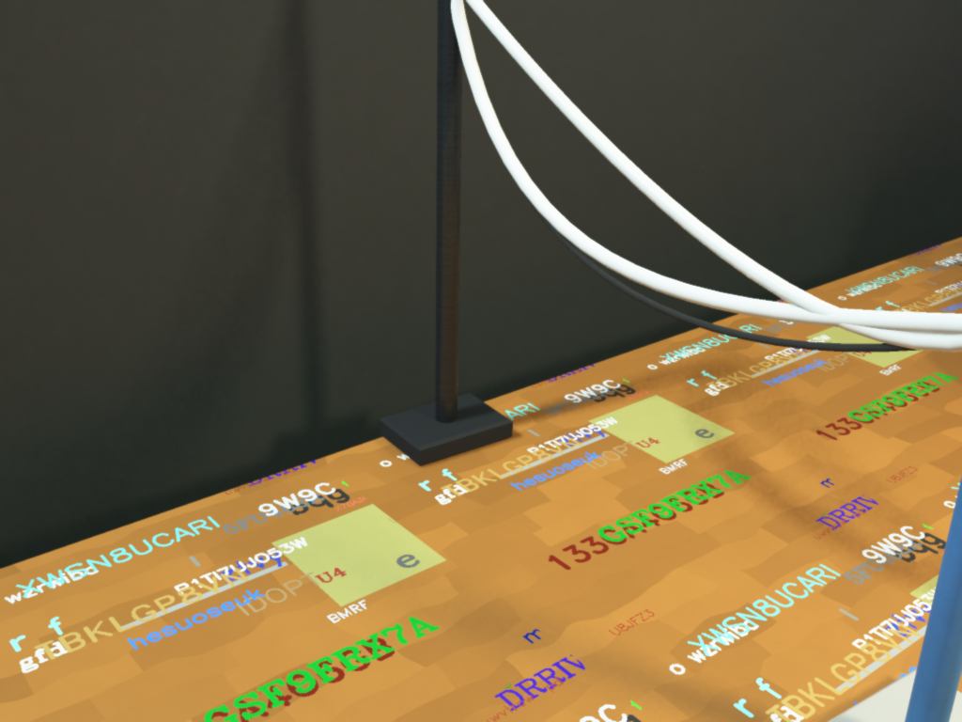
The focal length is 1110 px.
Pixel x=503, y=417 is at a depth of 75.5 cm.
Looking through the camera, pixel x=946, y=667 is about 44.7 cm away.
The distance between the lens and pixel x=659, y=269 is 106.9 cm.
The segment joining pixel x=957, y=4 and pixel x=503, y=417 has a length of 83.5 cm.
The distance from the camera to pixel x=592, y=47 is 91.5 cm.
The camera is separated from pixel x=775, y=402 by 81.9 cm.
